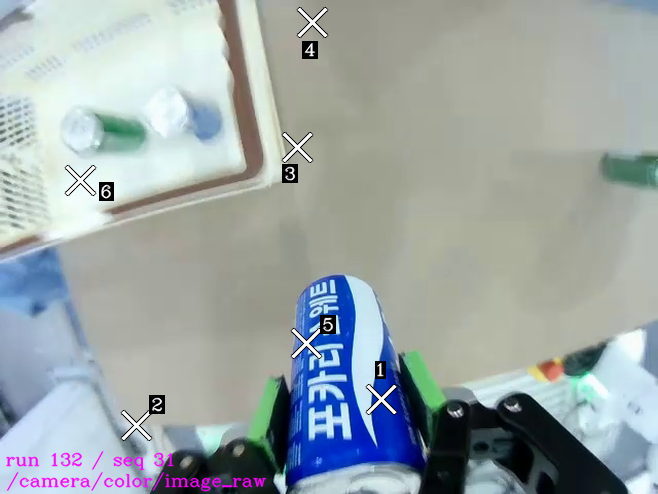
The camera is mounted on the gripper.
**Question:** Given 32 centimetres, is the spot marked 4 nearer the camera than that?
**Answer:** No.

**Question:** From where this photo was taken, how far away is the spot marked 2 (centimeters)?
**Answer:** 52.8 centimetres from the camera.

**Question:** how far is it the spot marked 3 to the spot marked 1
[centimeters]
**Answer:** Looks like 39.3 centimetres.

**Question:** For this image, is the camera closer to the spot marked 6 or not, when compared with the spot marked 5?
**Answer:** No.

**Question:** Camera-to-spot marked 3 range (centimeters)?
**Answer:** I'd say 45.8 centimetres.

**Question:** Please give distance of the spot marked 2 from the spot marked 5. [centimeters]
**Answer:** Straight line: 54.8 centimetres.

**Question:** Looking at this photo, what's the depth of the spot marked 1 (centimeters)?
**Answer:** Around 11.4 centimetres.

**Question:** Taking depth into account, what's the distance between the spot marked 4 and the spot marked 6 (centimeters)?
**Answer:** About 38.4 centimetres apart.

